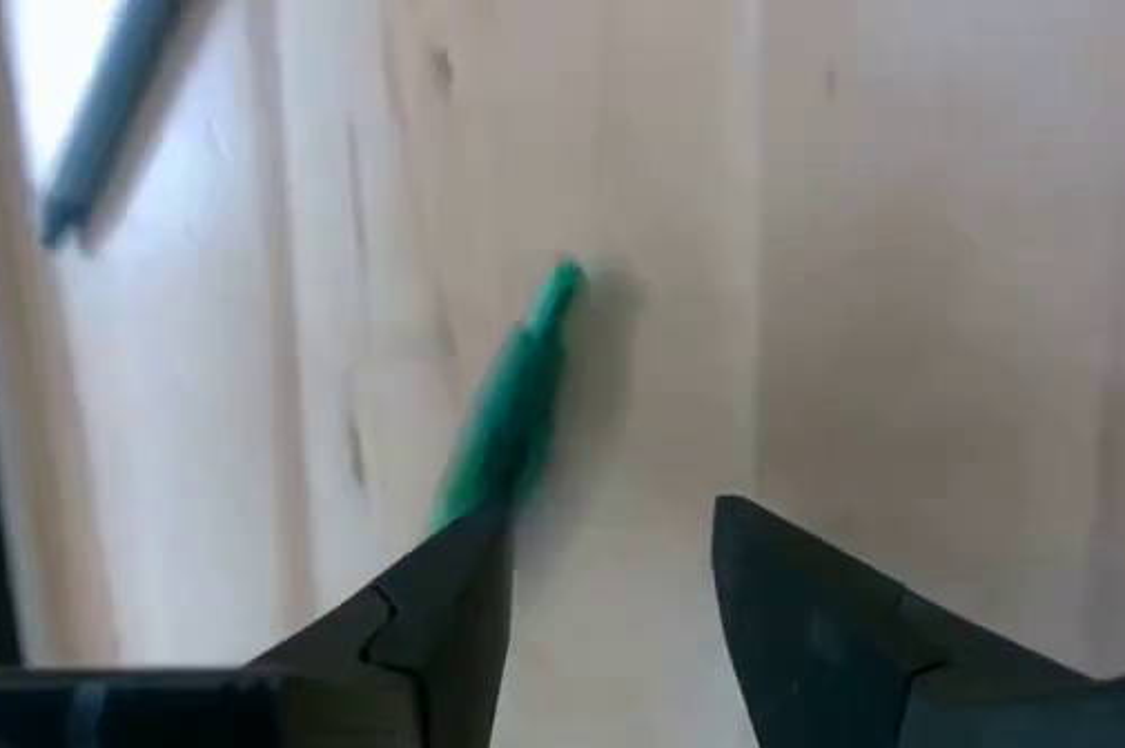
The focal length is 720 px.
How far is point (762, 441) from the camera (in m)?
0.115
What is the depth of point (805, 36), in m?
0.104
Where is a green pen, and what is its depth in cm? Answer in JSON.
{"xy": [502, 444], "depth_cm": 12.7}
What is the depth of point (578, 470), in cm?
12.7
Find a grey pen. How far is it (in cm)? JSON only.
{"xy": [67, 192], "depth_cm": 15.6}
